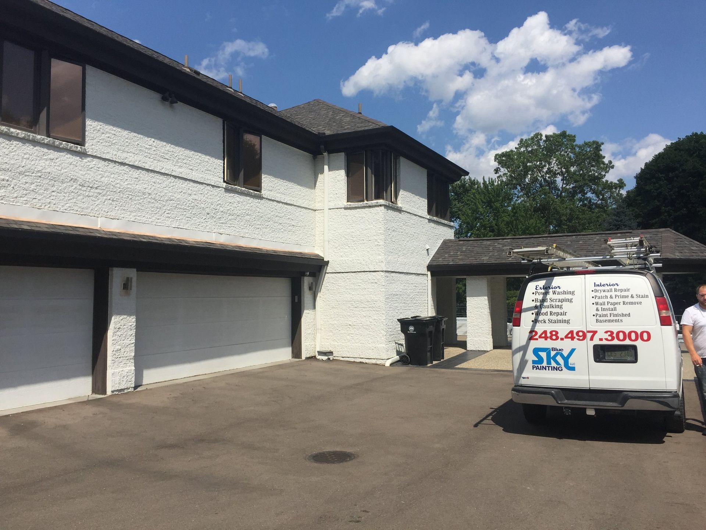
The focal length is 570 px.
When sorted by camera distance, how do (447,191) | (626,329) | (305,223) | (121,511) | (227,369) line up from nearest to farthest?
1. (121,511)
2. (626,329)
3. (227,369)
4. (305,223)
5. (447,191)

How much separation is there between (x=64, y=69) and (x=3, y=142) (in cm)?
186

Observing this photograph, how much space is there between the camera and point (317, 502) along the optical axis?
5.16m

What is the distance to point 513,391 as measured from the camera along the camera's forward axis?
293 inches

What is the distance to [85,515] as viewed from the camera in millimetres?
4918

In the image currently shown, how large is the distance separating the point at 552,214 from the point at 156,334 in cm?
4535

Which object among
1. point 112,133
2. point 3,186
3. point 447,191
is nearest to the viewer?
point 3,186

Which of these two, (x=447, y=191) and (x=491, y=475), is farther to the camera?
(x=447, y=191)

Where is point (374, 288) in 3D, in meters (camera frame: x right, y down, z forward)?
(0.58, 0.63, 15.16)

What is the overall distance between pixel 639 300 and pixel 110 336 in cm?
825

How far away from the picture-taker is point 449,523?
462cm

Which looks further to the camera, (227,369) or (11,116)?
(227,369)

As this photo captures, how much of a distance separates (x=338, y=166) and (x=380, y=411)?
8380 millimetres

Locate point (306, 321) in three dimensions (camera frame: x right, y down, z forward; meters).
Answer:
(-1.27, 1.55, 15.52)

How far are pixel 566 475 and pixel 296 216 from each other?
10.7m

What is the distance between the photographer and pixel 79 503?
521cm

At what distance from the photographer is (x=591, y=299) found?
701cm

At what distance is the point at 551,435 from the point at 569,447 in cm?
60

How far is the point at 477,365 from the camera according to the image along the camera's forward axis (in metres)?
14.8

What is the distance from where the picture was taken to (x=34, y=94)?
29.9ft

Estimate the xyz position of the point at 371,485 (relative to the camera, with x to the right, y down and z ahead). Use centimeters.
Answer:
(18, 218, 560)

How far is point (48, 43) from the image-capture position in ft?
30.1

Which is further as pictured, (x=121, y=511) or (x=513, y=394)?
(x=513, y=394)
